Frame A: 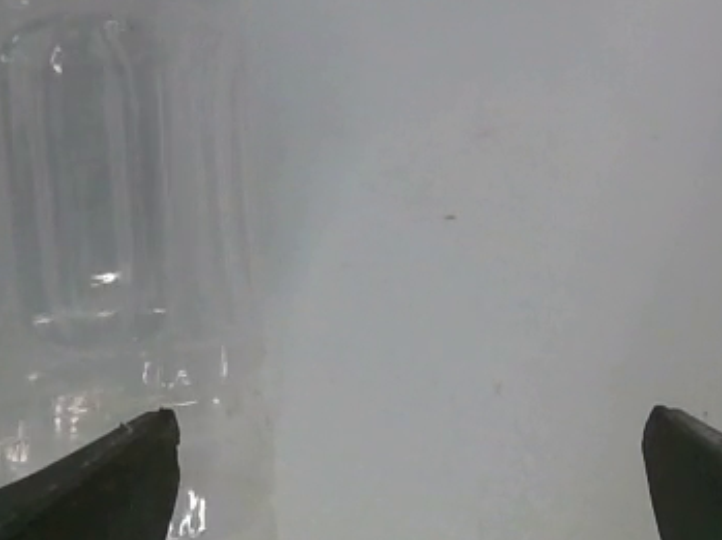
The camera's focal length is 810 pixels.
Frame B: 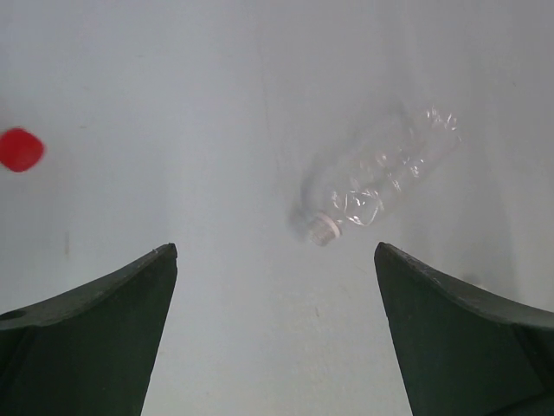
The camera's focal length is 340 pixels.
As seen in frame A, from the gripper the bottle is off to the left.
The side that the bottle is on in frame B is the right.
